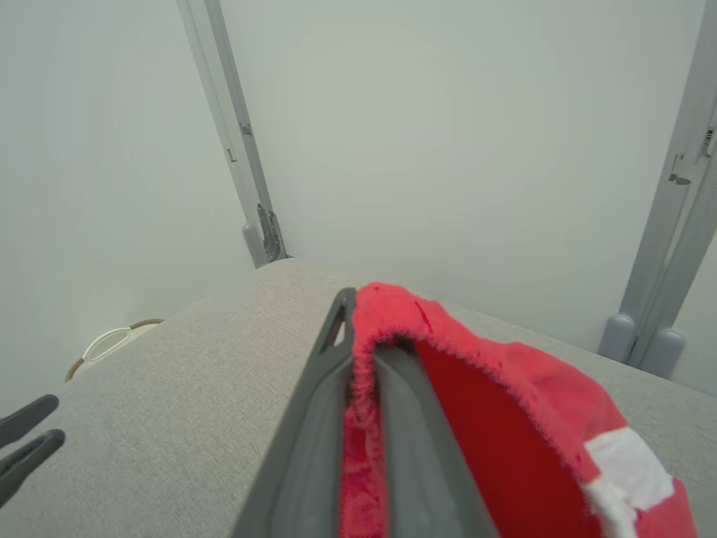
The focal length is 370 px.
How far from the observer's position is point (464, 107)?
2.006 ft

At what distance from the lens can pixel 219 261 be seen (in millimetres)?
1092

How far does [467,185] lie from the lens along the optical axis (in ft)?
2.207

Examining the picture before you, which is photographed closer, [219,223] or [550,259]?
[550,259]

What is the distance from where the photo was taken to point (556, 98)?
1.711ft

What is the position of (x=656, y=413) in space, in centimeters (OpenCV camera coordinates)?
(25.3, 12.3, 31.1)

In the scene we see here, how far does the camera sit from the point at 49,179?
0.721 m

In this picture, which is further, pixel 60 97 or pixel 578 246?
pixel 60 97

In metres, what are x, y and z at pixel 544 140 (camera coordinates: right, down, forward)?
(0.280, -0.193, 0.557)

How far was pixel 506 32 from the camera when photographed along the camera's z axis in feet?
1.705

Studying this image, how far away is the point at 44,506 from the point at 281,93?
84.4cm

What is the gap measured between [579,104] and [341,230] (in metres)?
0.584

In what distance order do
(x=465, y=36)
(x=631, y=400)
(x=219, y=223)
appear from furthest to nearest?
(x=219, y=223) → (x=465, y=36) → (x=631, y=400)

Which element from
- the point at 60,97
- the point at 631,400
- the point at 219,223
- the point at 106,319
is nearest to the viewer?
the point at 631,400

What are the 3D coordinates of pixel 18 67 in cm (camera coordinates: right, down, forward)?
(-59.9, -35.5, 60.2)

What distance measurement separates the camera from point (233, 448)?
31.3cm

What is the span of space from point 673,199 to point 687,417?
0.316m

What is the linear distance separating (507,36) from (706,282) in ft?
1.450

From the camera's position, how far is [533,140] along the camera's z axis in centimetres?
56.6

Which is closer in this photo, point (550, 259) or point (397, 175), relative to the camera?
point (550, 259)

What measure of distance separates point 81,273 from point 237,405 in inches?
27.62

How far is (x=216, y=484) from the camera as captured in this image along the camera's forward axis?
0.951 feet

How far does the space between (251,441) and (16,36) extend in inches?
30.67
